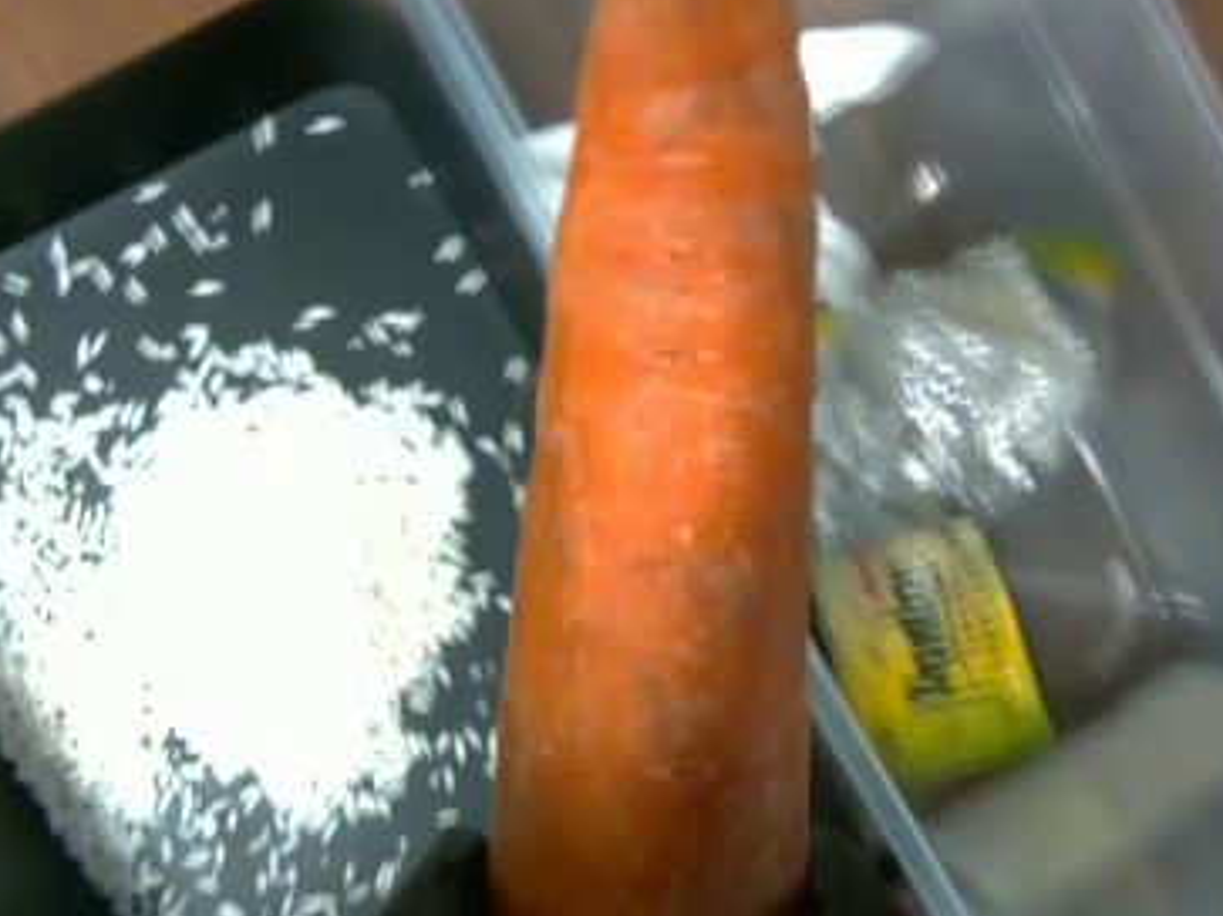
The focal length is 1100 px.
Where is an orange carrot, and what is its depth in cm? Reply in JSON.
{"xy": [658, 722], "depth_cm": 7.9}
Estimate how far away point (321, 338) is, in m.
0.292
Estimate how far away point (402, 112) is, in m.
0.295
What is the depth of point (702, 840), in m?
0.077
